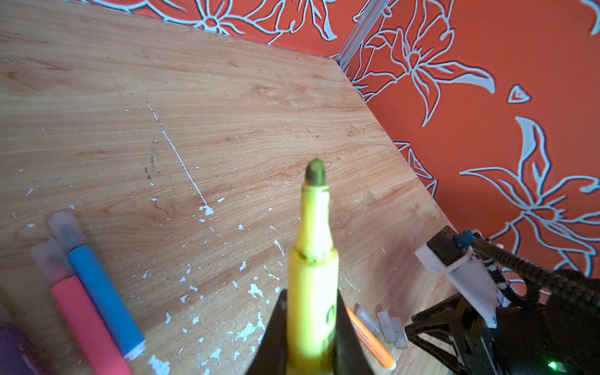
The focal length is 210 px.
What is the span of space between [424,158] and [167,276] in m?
0.687

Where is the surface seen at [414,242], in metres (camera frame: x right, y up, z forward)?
(0.225, -0.120, 0.434)

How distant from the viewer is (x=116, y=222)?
21.2cm

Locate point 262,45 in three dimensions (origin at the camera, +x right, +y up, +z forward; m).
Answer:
(-0.107, 0.313, 0.523)

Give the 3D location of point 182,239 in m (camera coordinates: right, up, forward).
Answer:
(-0.136, -0.062, 0.233)

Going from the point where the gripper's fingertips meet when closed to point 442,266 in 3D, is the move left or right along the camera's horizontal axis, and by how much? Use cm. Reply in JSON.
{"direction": "right", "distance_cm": 15.6}

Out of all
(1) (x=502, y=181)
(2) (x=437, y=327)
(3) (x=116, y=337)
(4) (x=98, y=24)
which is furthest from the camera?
(1) (x=502, y=181)

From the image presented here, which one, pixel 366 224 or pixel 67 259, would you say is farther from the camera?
pixel 366 224

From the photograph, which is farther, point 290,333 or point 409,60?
point 409,60

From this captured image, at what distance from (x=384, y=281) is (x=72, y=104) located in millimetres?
478

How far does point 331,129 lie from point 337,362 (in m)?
0.463

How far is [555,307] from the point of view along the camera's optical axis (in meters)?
0.173

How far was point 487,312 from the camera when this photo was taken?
0.695 ft

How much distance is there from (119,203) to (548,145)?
77.5 cm

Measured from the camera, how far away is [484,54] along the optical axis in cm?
50.5

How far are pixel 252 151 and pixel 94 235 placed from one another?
0.206 metres

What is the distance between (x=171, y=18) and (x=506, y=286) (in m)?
0.668

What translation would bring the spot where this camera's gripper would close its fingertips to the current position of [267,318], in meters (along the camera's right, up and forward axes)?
(-0.041, -0.094, 0.142)

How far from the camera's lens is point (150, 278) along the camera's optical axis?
0.204 meters

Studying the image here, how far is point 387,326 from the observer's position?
0.986ft

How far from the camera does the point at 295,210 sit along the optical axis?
1.075ft

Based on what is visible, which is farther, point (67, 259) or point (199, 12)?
point (199, 12)

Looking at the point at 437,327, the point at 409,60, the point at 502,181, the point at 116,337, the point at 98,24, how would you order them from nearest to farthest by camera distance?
the point at 116,337
the point at 437,327
the point at 98,24
the point at 502,181
the point at 409,60

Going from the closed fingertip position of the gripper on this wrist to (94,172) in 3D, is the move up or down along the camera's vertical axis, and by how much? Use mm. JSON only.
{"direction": "up", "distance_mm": 59}

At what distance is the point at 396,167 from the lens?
0.557 m

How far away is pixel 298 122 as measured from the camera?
445 mm

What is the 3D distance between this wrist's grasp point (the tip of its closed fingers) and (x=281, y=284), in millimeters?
185
